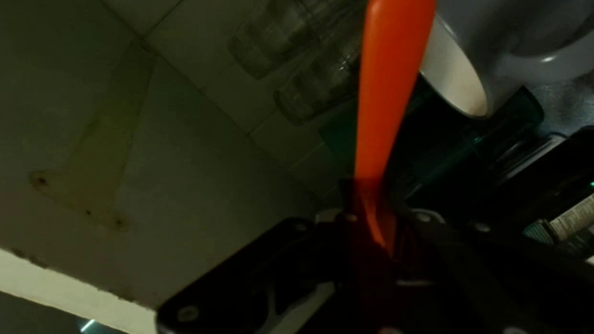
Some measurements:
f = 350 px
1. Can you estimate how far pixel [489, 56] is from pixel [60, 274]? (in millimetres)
197 mm
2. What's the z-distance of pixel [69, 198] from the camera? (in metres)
0.156 m
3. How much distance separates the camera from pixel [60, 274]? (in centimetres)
13.0 cm
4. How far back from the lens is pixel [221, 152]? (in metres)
0.348 m
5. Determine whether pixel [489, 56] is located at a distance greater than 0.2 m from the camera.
nope
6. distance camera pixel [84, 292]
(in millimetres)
138 mm
